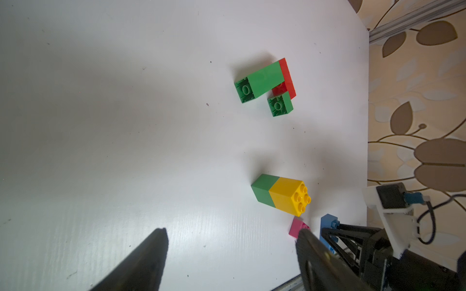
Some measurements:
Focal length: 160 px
Question: Tell me how much farther the gripper must advance to line up with the yellow brick at column 288, row 190.
Answer: About 10.3 cm.

Question: Tell me the along-axis distance from the gripper's tips to the green brick at column 261, row 186.
Answer: About 13.1 cm.

Question: Hey, is the hand aimed at the green brick at column 261, row 186 to within about 4.3 cm? (yes/no)
Answer: No.

Question: Which way to the yellow brick at column 288, row 190 from the tool tip, left or right?
Answer: Right.

